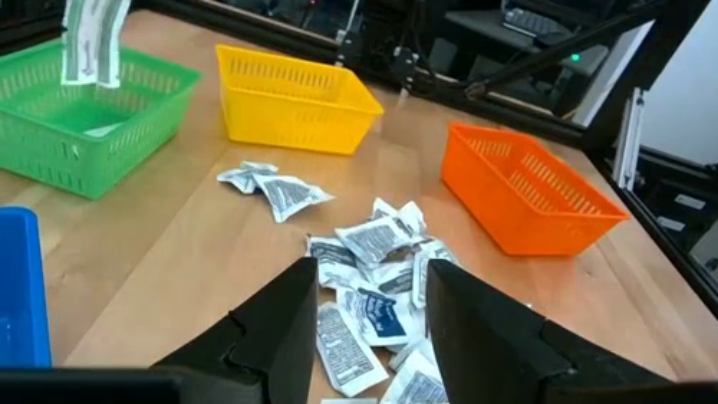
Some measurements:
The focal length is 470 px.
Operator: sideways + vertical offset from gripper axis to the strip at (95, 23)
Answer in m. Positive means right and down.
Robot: (-0.152, -0.061)
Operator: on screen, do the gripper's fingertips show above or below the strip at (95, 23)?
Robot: below
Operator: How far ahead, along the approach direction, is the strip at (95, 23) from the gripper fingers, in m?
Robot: 0.207
